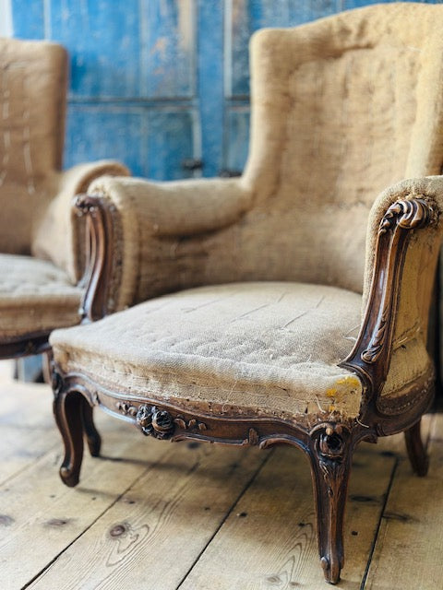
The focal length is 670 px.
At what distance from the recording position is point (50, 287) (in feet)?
5.64

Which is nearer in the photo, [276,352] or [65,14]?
[276,352]

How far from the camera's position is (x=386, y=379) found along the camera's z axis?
1224mm

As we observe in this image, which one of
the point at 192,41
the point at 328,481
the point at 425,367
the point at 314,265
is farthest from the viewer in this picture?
the point at 192,41

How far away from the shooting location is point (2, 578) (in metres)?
1.20

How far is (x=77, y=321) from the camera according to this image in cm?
171

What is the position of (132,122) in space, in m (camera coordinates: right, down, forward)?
(-0.31, -0.61, 2.34)

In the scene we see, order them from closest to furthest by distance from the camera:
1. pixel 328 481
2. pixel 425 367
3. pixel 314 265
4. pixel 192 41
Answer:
pixel 328 481
pixel 425 367
pixel 314 265
pixel 192 41

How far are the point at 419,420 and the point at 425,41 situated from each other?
0.88 m

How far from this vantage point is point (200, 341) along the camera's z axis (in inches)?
48.9

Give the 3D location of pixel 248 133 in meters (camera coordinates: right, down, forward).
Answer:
(0.09, -0.54, 2.24)

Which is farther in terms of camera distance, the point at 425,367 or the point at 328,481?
the point at 425,367

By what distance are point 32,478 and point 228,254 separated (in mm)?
750

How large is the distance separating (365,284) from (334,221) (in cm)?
58

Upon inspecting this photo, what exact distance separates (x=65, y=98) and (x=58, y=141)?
0.15m

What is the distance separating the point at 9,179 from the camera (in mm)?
2141

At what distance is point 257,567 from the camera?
1.24 m

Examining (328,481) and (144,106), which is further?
(144,106)

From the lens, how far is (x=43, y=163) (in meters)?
2.16

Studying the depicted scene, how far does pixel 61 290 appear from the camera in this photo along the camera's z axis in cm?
171

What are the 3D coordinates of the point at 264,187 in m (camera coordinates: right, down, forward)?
(0.12, -0.30, 1.86)

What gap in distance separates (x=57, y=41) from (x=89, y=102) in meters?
0.24

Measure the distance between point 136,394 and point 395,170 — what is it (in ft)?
2.78
